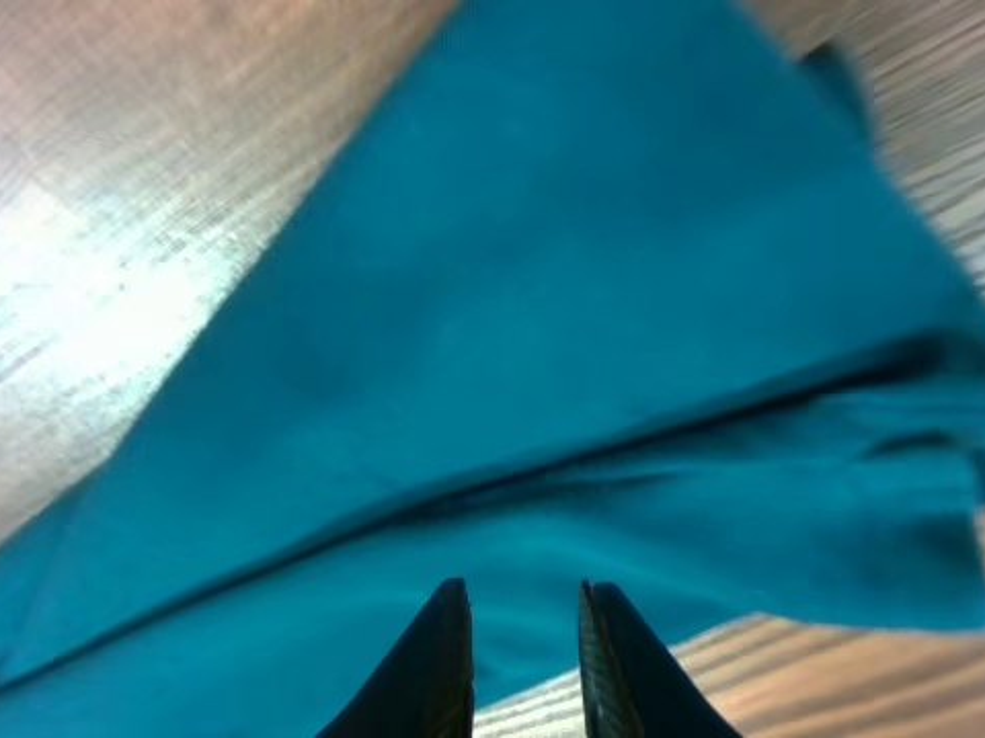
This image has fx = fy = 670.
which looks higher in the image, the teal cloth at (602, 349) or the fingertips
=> the teal cloth at (602, 349)
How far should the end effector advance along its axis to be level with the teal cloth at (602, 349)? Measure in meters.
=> ~0.090 m
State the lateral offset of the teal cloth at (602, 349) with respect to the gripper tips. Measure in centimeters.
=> 1.6 cm to the right
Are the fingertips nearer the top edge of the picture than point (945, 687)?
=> yes
